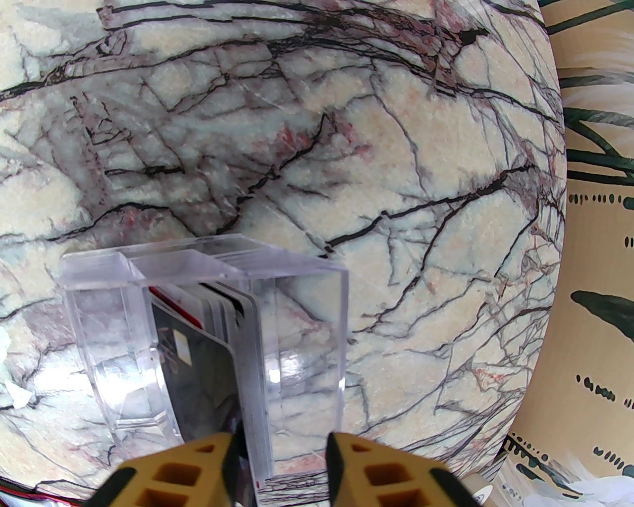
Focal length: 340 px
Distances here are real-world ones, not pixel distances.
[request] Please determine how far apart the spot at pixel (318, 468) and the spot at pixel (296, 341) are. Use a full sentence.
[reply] The spot at pixel (318, 468) and the spot at pixel (296, 341) sit about 12.3 cm from each other.
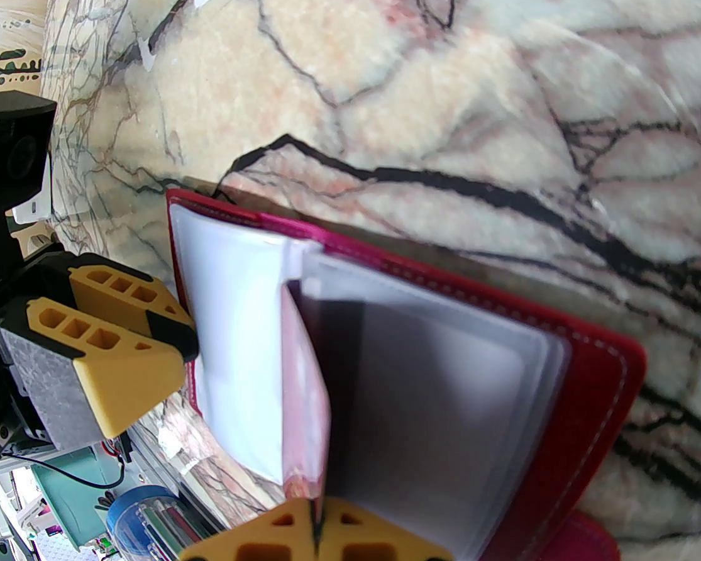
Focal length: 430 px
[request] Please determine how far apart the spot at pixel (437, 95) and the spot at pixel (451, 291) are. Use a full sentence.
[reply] The spot at pixel (437, 95) and the spot at pixel (451, 291) sit about 3.8 cm from each other.
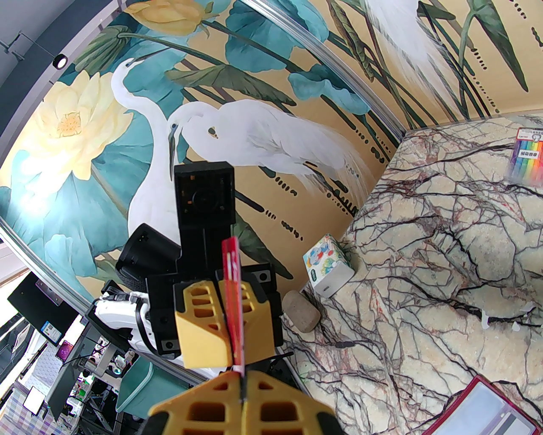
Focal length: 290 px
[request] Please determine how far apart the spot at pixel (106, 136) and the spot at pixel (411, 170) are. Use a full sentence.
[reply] The spot at pixel (106, 136) and the spot at pixel (411, 170) sit about 79.9 cm from each other.
